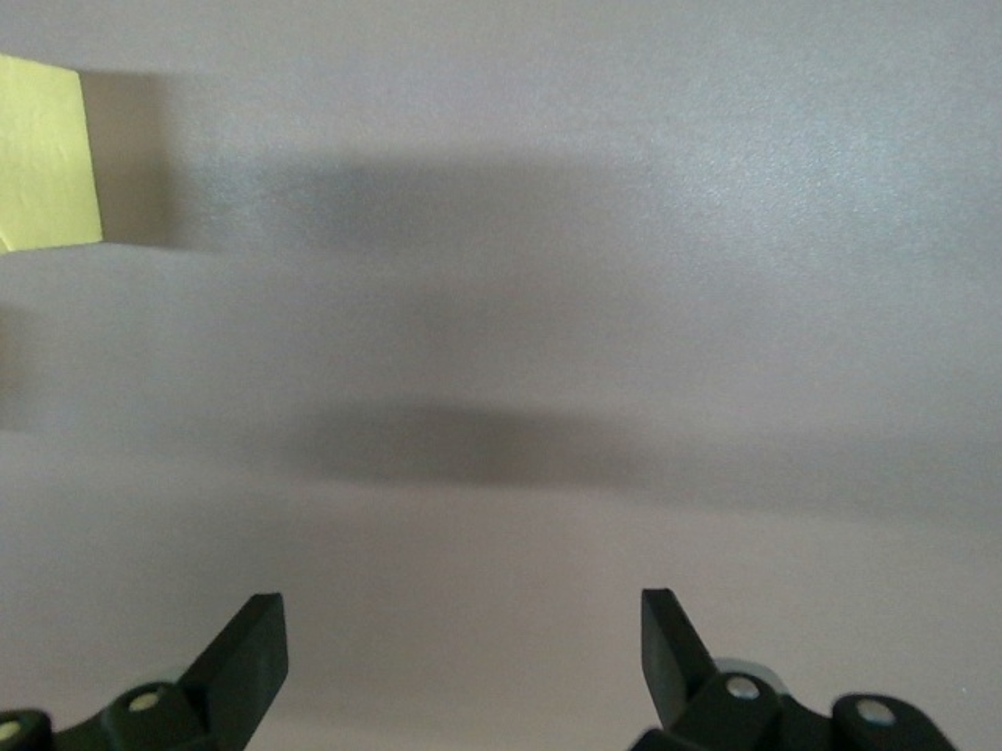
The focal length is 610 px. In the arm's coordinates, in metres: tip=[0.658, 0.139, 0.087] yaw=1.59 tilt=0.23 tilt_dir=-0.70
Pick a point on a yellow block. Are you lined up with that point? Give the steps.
Yellow block: at (47, 171)
Where the gripper would land: (509, 461)
Offset right in the image ≈ -0.166 m
Offset up in the image ≈ 0.115 m
Image right, in the arm's axes = (cos(yaw), sin(yaw)) = (cos(1.59), sin(1.59)) = (-0.019, 1.000)
Image up, in the arm's axes = (-sin(yaw), cos(yaw)) = (-1.000, -0.019)
Move = offset right × image right + offset up × image up = -0.166 × (-0.019, 1.000) + 0.115 × (-1.000, -0.019) = (-0.112, -0.168) m
New position = tip + move = (0.658, 0.139) + (-0.112, -0.168) = (0.546, -0.029) m
Distance to move = √((-0.112)² + (-0.168)²) = 0.202 m
Lined up (within 0.02 m)? 0.202 ≥ 0.02, so no
